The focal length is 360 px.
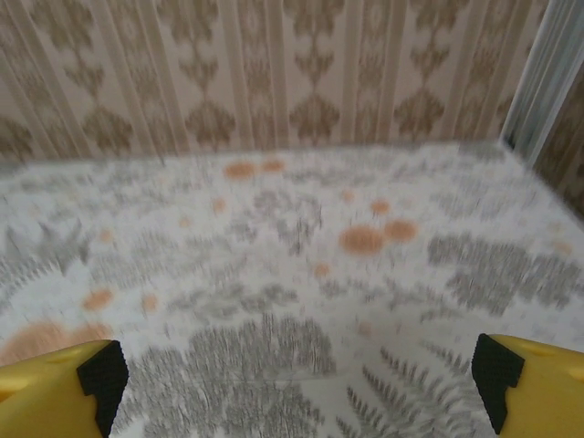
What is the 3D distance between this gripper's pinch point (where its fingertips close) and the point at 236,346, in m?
0.183

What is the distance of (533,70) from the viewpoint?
0.436m

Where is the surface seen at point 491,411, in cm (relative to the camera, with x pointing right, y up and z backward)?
(4.8, -4.7, -8.6)

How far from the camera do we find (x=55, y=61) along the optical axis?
427 millimetres

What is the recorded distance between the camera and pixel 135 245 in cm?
34.5

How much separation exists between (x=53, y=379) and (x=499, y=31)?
0.518 meters

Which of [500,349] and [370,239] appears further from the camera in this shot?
[370,239]

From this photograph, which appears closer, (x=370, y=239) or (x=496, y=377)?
(x=496, y=377)

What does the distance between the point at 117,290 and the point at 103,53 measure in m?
0.296

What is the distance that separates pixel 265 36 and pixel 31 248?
1.113 feet

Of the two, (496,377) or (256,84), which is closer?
(496,377)

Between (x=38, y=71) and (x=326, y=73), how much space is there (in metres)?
0.356

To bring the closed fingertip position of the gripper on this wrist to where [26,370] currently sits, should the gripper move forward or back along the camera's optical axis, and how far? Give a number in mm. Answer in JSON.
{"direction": "back", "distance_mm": 20}

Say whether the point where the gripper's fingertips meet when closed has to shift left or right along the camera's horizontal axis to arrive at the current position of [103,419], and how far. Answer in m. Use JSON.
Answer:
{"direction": "left", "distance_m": 0.047}

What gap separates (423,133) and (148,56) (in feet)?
1.228

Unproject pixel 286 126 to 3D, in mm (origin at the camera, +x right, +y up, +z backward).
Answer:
(-12, 127, -490)

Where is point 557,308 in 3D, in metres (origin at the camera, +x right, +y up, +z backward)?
(0.204, -0.070, -0.272)

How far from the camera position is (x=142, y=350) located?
26.1 centimetres

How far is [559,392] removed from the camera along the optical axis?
6.5 cm

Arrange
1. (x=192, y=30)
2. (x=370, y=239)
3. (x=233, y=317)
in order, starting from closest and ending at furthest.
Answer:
1. (x=233, y=317)
2. (x=370, y=239)
3. (x=192, y=30)

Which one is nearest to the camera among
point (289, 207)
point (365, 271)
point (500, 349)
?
point (500, 349)

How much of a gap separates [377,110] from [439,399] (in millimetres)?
363

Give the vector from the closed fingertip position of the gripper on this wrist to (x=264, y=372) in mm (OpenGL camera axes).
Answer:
(-22, -71, -152)

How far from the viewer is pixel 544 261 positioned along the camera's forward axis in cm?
30.8

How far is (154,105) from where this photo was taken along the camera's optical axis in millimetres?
465

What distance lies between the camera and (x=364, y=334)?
10.40 inches

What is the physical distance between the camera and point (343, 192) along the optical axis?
1.295 ft
